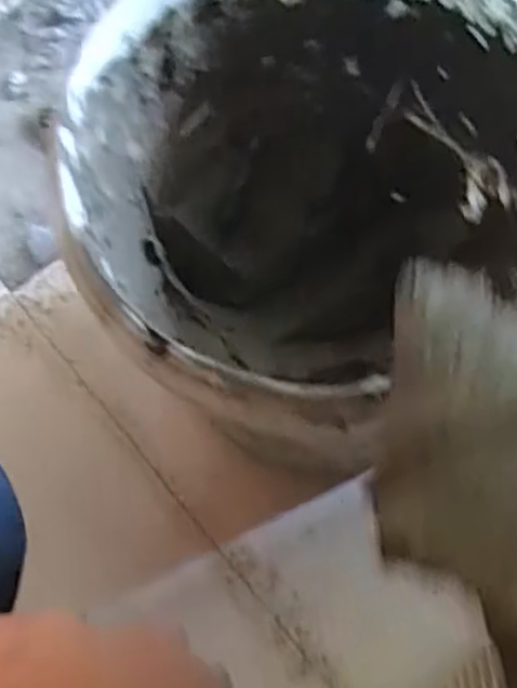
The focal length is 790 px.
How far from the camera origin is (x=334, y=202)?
645 mm

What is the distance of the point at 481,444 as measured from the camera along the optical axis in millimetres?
210

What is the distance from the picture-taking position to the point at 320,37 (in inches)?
21.09

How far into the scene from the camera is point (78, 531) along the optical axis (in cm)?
65.0

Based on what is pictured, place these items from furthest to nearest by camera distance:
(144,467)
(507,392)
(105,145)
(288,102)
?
(144,467), (288,102), (105,145), (507,392)

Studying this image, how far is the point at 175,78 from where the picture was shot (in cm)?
51.6

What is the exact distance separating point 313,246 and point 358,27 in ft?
0.617

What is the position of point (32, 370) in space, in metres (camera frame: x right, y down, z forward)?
(-0.197, 0.024, 0.707)

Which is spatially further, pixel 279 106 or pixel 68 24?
pixel 68 24

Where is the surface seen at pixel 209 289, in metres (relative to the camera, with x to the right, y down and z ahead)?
(-0.040, -0.045, 0.657)

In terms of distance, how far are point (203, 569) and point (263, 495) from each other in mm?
76

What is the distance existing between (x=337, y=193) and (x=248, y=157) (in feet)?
0.252

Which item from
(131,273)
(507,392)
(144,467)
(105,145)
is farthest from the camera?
(144,467)

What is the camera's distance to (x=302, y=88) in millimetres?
574

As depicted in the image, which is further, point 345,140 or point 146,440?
point 146,440

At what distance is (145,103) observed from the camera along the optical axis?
504 mm

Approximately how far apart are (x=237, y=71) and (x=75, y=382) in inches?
11.88

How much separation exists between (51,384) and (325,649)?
0.323 metres

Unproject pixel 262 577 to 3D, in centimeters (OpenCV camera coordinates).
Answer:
(0.3, 19.0, 63.7)

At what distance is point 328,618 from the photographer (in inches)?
24.50

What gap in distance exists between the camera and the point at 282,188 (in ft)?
2.102

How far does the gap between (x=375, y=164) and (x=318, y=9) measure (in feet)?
0.459
